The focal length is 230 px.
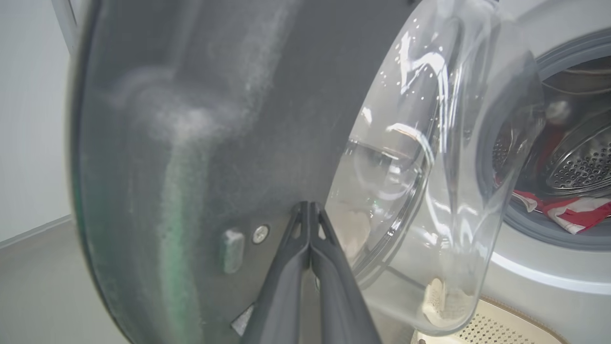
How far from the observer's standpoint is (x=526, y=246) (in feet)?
1.278

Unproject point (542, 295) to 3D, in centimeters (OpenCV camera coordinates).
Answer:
(42.7, 20.7, 39.6)

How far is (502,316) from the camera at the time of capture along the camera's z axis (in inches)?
17.19

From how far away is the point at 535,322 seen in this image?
1.319ft

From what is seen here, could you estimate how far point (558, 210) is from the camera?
36.0 centimetres

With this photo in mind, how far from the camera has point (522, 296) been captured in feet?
1.360

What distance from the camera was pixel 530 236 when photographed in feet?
1.254

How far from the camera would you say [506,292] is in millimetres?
427

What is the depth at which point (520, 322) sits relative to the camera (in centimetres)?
41.5

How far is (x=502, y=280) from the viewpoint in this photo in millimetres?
426

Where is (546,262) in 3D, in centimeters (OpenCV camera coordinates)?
(41.3, 14.0, 37.9)
